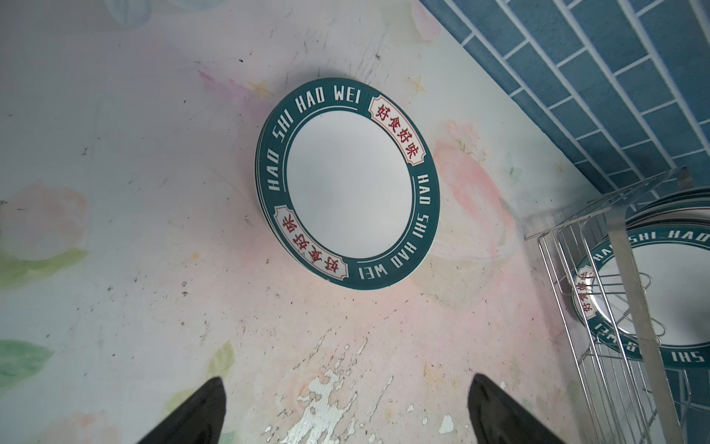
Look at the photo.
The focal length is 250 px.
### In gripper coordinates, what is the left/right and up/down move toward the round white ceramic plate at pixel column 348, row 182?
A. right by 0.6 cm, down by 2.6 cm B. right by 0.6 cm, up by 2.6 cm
B. right by 0.6 cm, up by 2.6 cm

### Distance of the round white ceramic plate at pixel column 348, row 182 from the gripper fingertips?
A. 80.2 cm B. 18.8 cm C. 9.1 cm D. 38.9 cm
B. 18.8 cm

